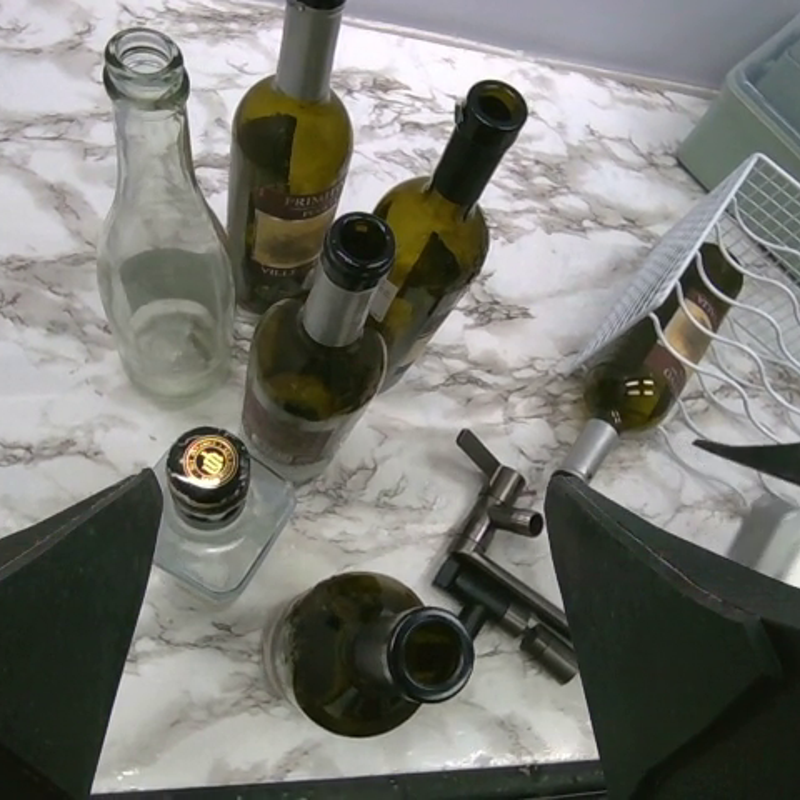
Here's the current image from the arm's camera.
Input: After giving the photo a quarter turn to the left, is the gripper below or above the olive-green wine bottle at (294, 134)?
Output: above
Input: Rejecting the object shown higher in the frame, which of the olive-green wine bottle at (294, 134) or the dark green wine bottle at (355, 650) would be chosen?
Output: the dark green wine bottle
